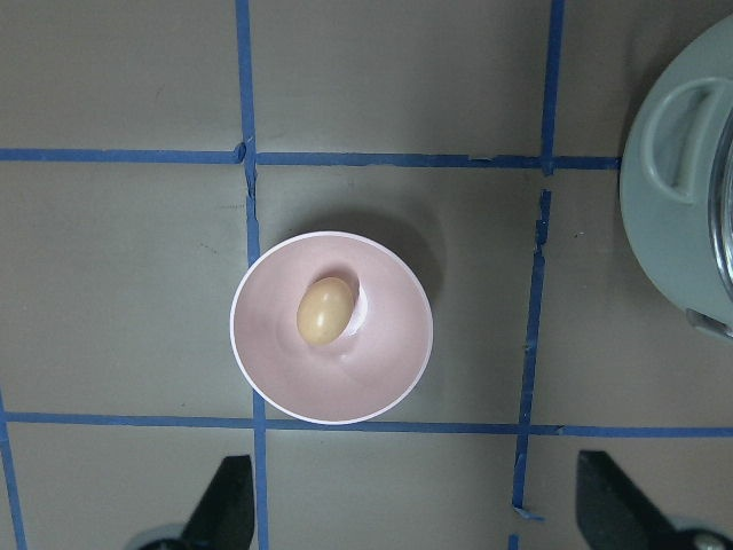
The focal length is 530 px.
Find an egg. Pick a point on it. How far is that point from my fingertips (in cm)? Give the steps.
Where the fingertips would meet: at (410, 467), depth: about 16.0 cm
Egg: at (326, 304), depth: about 42.5 cm
Forward = object depth - fingertip depth = 42.5 - 16.0 = 26.5 cm
Right of the fingertips: about -4.7 cm
Down from the fingertips: about -3.6 cm
Straight-line distance = sqrt(forward^2 + right^2 + down^2) = sqrt(26.5^2 + (-4.7)^2 + (-3.6)^2) = 27.2 cm
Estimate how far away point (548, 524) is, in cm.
50.6
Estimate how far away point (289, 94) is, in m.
0.42
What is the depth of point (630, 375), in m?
0.47
